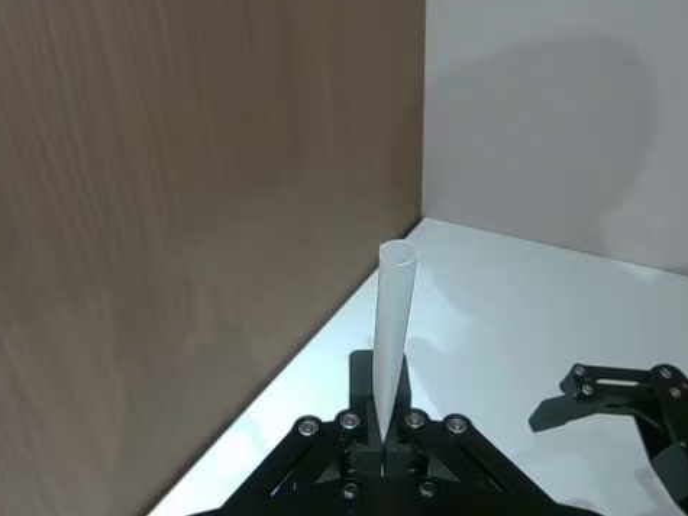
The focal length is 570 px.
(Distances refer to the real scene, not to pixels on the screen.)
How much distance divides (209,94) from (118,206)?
10.1cm

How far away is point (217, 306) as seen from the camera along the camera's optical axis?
472 millimetres

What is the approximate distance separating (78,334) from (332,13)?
0.34 metres

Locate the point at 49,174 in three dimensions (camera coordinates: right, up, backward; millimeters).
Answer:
(-158, 45, -307)

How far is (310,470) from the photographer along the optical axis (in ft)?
0.48

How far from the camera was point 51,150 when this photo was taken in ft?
0.99

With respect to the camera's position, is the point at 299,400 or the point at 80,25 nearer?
the point at 80,25

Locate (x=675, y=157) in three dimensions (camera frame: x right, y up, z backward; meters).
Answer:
(0.358, 0.109, -0.601)

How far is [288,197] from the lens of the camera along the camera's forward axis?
521 mm

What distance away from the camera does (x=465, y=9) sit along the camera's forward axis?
0.63 m

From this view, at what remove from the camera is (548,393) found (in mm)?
535

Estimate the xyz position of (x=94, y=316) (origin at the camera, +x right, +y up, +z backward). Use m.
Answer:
(-0.156, -0.037, -0.360)

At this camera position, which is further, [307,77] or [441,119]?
[441,119]

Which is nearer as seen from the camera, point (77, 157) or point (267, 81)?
point (77, 157)

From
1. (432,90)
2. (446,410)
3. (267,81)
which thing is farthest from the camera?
(432,90)

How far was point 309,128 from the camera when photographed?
1.697 feet

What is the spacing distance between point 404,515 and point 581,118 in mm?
606

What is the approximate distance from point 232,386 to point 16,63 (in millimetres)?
329

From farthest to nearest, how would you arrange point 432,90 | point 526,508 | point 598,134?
point 432,90 → point 598,134 → point 526,508

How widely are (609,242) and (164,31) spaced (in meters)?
0.58

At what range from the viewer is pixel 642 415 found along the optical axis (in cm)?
26.7

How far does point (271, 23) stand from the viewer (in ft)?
1.41

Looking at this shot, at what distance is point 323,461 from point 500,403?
0.42 metres
